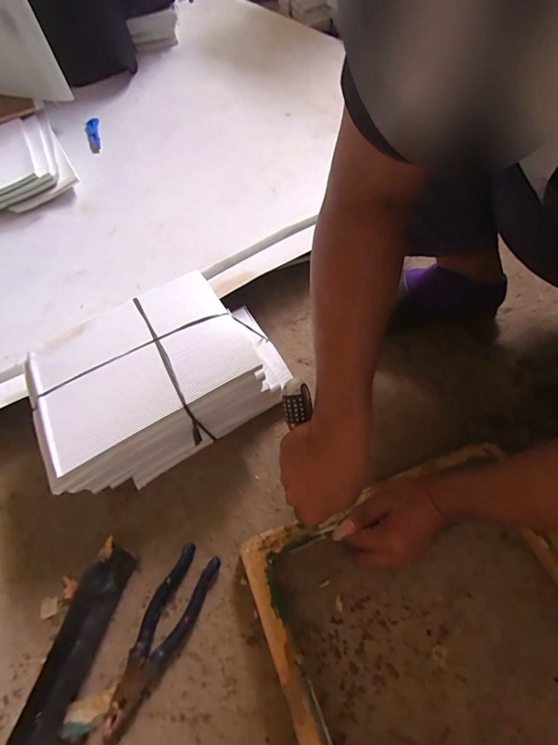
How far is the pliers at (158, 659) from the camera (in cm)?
44.7
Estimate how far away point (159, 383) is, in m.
0.501
